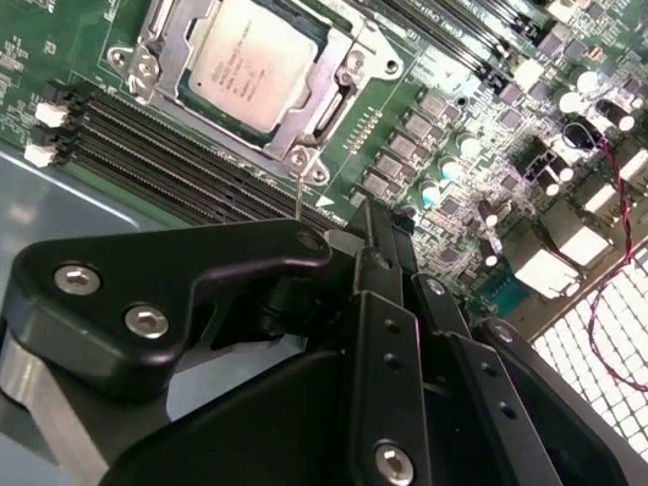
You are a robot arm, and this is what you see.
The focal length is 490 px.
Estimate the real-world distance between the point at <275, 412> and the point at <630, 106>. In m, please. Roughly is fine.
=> 0.20 meters.
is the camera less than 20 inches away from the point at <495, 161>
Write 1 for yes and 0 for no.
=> 1
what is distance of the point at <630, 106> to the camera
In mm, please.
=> 192 millimeters.
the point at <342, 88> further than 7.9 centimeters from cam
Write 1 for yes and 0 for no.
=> 1
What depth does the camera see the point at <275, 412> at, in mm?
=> 72 millimeters.
